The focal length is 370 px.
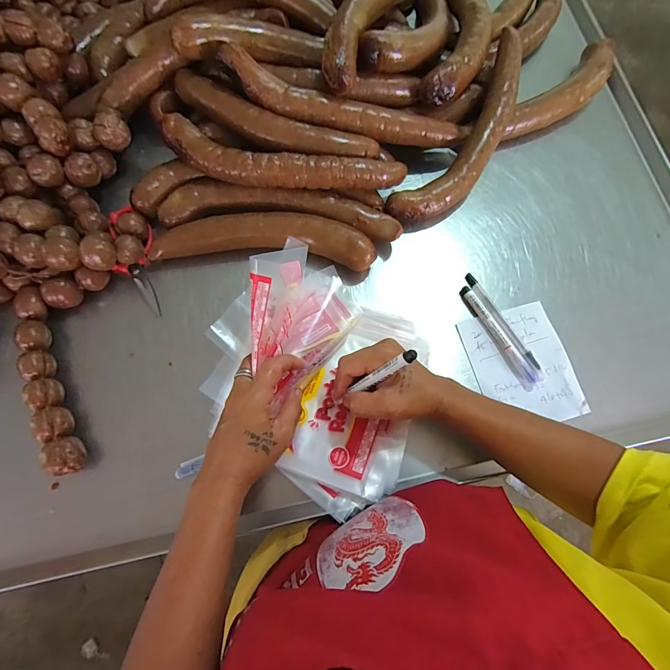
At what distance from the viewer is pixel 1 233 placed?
400 mm

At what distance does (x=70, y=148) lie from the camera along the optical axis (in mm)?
426

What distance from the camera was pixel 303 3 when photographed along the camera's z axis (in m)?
0.443

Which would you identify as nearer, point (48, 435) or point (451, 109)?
point (48, 435)

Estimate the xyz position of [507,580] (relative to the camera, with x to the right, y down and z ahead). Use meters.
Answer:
(0.093, 0.132, 0.198)

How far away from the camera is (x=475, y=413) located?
1.091ft

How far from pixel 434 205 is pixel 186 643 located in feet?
1.544

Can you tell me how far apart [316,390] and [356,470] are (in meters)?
0.091

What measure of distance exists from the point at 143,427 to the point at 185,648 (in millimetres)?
225

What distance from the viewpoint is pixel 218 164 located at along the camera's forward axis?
16.17 inches

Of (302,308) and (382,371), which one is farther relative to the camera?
(302,308)

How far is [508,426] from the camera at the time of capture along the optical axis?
0.323 metres

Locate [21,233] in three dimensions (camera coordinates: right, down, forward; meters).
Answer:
(-0.344, -0.111, 0.404)

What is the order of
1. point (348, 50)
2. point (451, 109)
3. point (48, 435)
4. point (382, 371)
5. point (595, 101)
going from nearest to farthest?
1. point (382, 371)
2. point (48, 435)
3. point (348, 50)
4. point (451, 109)
5. point (595, 101)

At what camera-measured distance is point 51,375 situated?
39.4 cm

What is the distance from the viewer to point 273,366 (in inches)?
13.54

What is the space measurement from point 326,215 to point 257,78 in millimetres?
168

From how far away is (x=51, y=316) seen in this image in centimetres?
43.3

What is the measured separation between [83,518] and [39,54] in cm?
52.0

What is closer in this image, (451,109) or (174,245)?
(174,245)

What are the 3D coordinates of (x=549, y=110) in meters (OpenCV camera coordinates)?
(0.282, -0.296, 0.485)

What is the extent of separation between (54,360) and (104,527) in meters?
0.184

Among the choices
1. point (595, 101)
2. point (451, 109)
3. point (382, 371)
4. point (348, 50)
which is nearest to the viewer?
point (382, 371)
